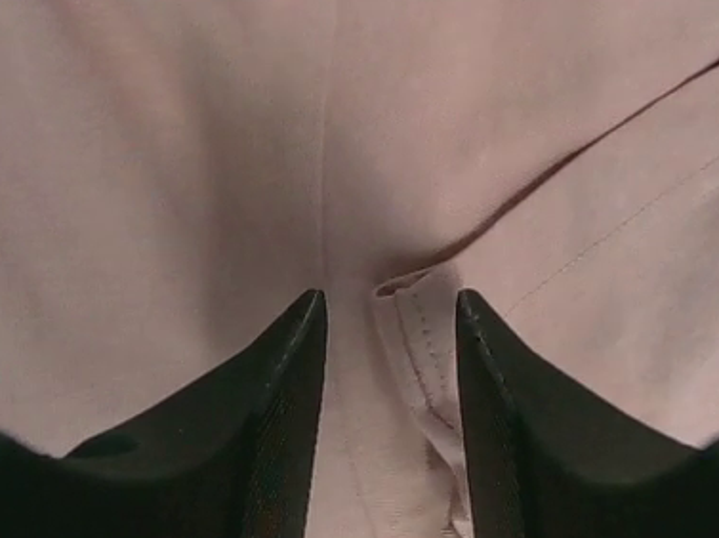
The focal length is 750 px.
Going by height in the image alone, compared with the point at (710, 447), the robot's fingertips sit higher.
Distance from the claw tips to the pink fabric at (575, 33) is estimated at 0.070 m.
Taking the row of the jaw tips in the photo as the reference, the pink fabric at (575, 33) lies above it.
